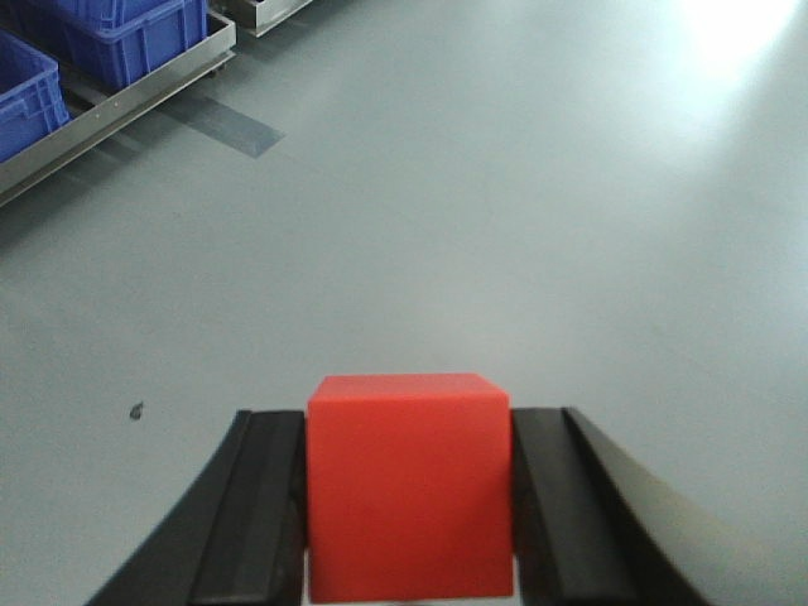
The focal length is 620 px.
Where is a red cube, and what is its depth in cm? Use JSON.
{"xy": [410, 448], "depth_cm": 10.7}
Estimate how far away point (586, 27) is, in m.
2.209
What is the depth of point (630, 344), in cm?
134.3
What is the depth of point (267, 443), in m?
0.107
